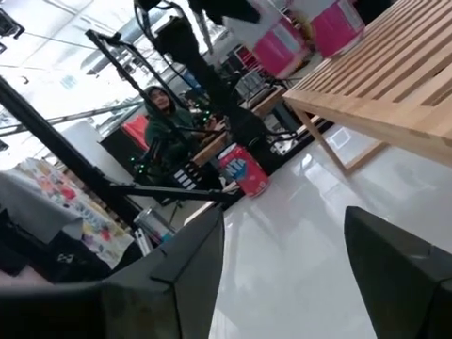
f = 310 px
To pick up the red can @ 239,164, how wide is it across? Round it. I'd estimate 7 centimeters.
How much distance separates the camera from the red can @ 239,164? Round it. 70 centimeters.
